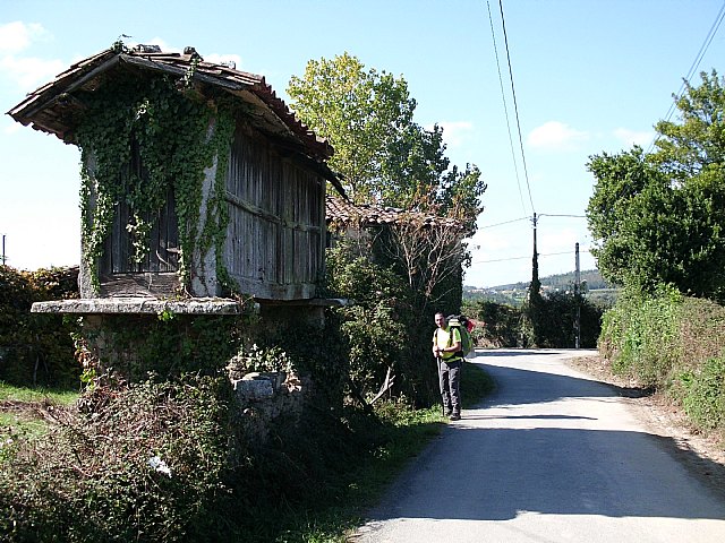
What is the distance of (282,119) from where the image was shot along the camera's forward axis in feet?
29.2

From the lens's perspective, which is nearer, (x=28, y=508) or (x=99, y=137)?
(x=28, y=508)

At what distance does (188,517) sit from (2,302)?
447 inches

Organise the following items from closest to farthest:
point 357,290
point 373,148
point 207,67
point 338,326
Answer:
1. point 207,67
2. point 338,326
3. point 357,290
4. point 373,148

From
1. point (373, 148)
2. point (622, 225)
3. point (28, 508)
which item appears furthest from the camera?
point (373, 148)

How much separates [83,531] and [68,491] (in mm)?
332

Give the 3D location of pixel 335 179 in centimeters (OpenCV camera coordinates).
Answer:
(-43, -150, 1238)

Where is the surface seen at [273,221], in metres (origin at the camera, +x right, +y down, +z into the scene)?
(-1.20, -0.68, 10.34)

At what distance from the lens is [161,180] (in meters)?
7.94

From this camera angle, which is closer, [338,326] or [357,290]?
[338,326]

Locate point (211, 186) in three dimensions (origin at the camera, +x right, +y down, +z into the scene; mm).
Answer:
(-1577, -892, 7961)

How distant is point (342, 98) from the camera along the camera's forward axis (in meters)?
37.3

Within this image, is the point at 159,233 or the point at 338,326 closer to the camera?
the point at 159,233

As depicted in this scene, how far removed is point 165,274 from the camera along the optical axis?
7992 millimetres

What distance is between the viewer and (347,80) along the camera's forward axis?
3756 cm

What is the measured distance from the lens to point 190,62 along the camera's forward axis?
767 cm

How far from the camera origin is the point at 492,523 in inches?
295

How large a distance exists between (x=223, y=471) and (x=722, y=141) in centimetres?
2742

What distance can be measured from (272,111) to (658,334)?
508 inches

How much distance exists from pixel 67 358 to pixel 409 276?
7838 millimetres

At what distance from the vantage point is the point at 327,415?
10.7m

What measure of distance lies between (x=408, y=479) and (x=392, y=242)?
31.7ft

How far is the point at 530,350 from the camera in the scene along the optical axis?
39.9 metres
